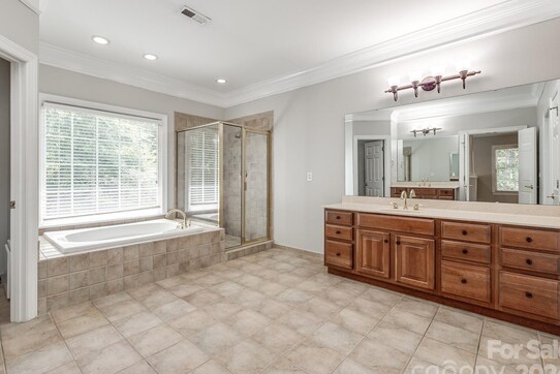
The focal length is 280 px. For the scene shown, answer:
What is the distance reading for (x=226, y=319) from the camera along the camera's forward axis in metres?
2.19

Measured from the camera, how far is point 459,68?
108 inches

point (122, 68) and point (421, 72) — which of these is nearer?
point (421, 72)

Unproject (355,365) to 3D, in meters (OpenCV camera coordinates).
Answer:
(0.44, 1.05, 1.71)

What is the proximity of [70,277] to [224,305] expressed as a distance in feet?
4.41

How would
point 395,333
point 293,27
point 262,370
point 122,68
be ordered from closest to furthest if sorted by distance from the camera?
point 262,370 < point 395,333 < point 293,27 < point 122,68

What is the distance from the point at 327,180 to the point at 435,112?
4.70ft

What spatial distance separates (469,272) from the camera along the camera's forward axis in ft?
7.76

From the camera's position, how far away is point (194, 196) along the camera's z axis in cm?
423

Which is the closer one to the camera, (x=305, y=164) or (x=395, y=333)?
(x=395, y=333)

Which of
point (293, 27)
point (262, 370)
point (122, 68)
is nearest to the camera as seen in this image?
point (262, 370)

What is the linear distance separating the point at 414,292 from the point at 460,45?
2380mm

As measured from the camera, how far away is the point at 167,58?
333cm

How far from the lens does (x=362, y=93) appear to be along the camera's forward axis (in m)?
3.41

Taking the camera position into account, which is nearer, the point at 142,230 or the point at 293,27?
the point at 293,27

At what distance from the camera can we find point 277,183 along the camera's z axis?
4.32m

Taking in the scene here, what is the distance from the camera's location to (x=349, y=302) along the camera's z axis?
8.40 ft

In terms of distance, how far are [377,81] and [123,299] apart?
137 inches

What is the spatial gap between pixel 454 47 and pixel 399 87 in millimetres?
569

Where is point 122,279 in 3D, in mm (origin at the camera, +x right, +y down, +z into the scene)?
(-1541, 899, 2670)

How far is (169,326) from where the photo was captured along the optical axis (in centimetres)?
206

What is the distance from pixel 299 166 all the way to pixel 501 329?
2.66m

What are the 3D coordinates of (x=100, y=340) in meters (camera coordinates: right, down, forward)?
(-1.22, 1.04, 1.86)
